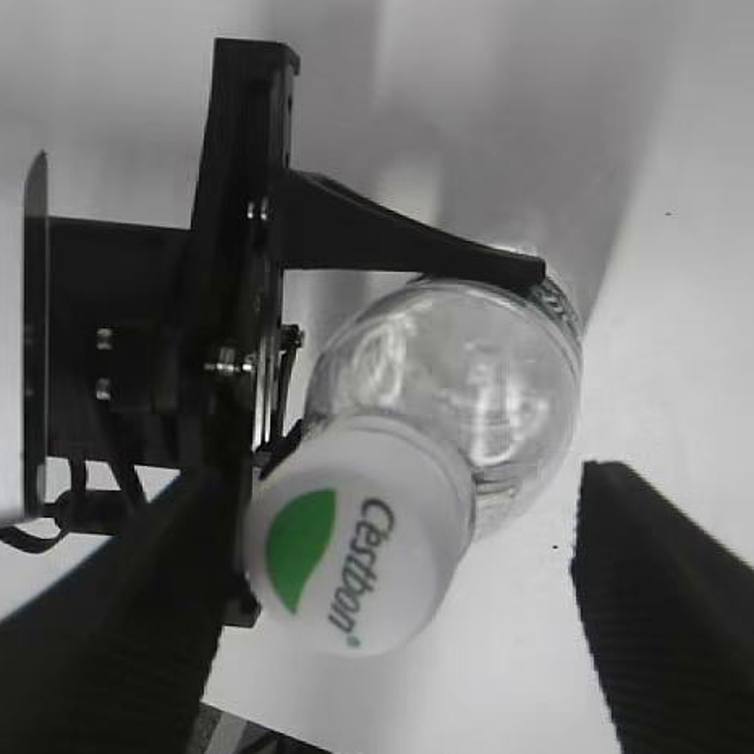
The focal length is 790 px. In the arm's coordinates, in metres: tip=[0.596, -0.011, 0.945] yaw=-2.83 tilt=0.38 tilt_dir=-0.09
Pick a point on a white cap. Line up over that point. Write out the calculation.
White cap: at (358, 526)
Spot straight below the gripper: (402, 525)
Gap right in the image: about 0.001 m
Gap up in the image: about 0.010 m
Image right, in the arm's axes = (cos(yaw), sin(yaw)) = (cos(-2.83), sin(-2.83)) = (-0.952, -0.307)
Image up, in the arm's axes = (-sin(yaw), cos(yaw)) = (0.307, -0.952)
Move = gap right * image right + gap up * image up = 0.001 * (-0.952, -0.307) + 0.010 * (0.307, -0.952) = (0.002, -0.010) m
Goal = tip + move = (0.596, -0.011) + (0.002, -0.010) = (0.598, -0.021) m
Length of the move = sqrt(0.002^2 + (-0.010)^2) = 0.010 m
Lined up to begin with (within 0.02 m)? 0.010 < 0.02, so yes
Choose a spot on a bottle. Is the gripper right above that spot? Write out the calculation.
Bottle: at (444, 392)
Spot straight below the gripper: (402, 525)
Gap right in the image: about -0.003 m
Gap up in the image: about 0.010 m
Image right, in the arm's axes = (cos(yaw), sin(yaw)) = (cos(-2.83), sin(-2.83)) = (-0.952, -0.307)
Image up, in the arm's axes = (-sin(yaw), cos(yaw)) = (0.307, -0.952)
Move = gap right * image right + gap up * image up = -0.003 * (-0.952, -0.307) + 0.010 * (0.307, -0.952) = (0.006, -0.009) m
Goal = tip + move = (0.596, -0.011) + (0.006, -0.009) = (0.602, -0.020) m
Length of the move = sqrt(0.006^2 + (-0.009)^2) = 0.011 m
Lined up (within 0.02 m)? 0.011 < 0.02, so yes
